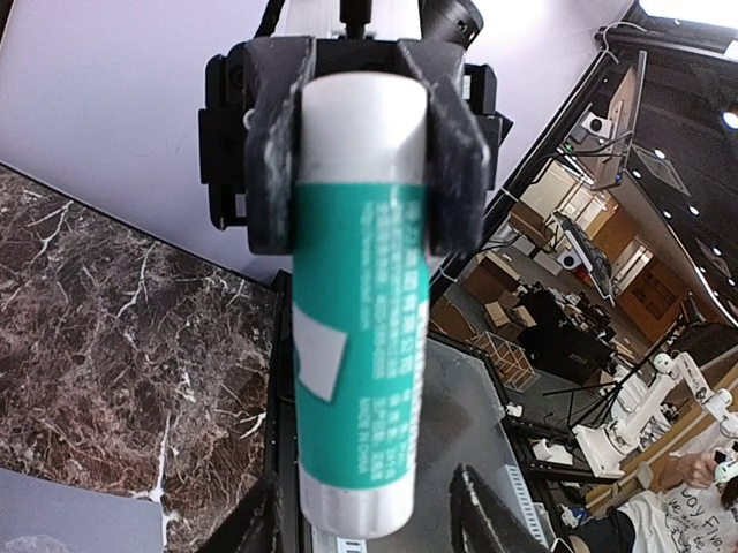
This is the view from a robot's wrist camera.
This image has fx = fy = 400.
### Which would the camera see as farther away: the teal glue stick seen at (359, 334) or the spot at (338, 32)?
The spot at (338, 32) is further away.

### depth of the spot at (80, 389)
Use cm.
The spot at (80, 389) sits about 34.1cm away.

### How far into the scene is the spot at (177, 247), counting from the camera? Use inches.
Roughly 25.5in.

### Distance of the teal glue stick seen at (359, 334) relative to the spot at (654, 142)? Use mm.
5238mm

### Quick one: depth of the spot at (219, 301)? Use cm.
The spot at (219, 301) sits about 58.8cm away.

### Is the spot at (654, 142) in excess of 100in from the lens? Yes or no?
Yes

